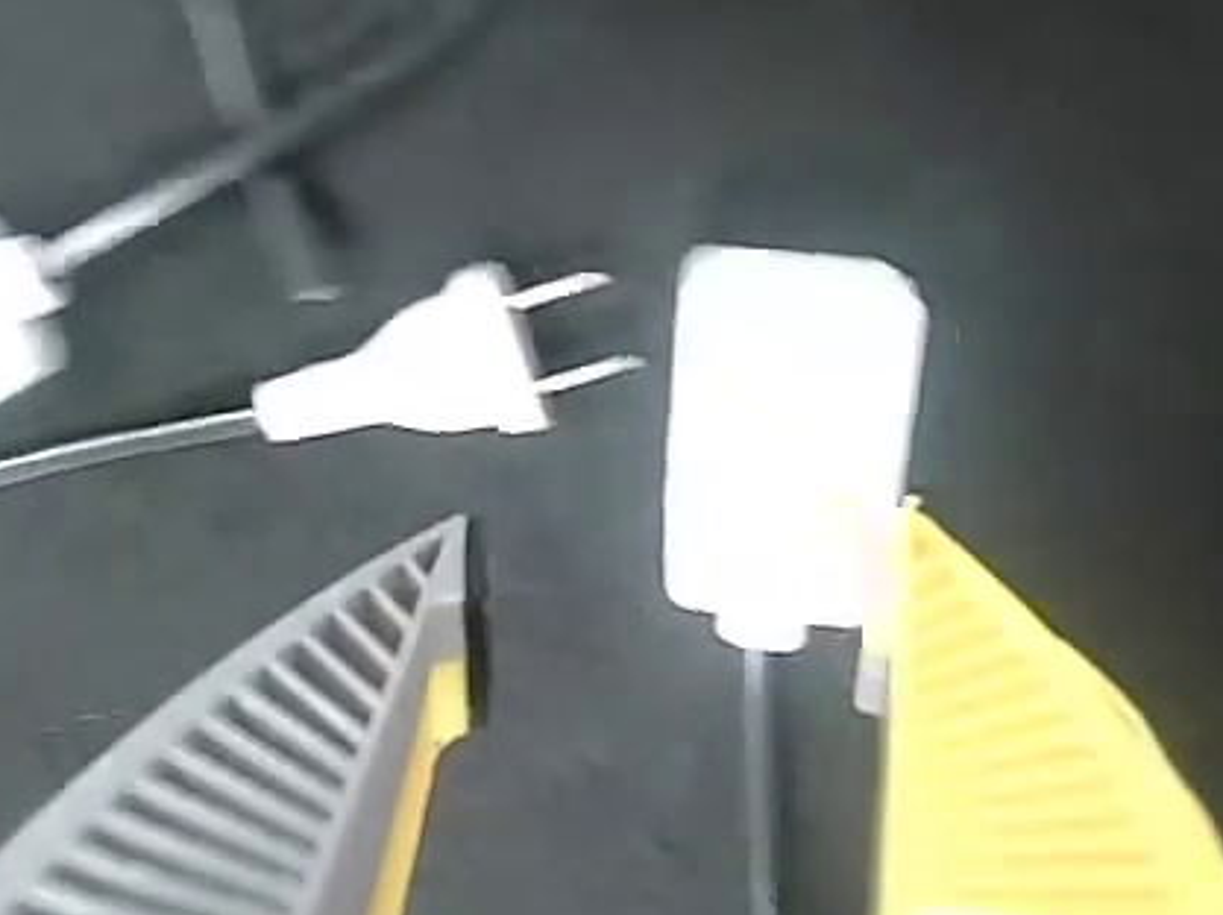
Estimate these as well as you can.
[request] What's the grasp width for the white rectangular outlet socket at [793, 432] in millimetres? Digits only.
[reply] 32
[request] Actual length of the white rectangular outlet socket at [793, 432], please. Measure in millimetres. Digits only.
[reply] 58
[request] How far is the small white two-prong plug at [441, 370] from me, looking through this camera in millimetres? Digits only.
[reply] 186
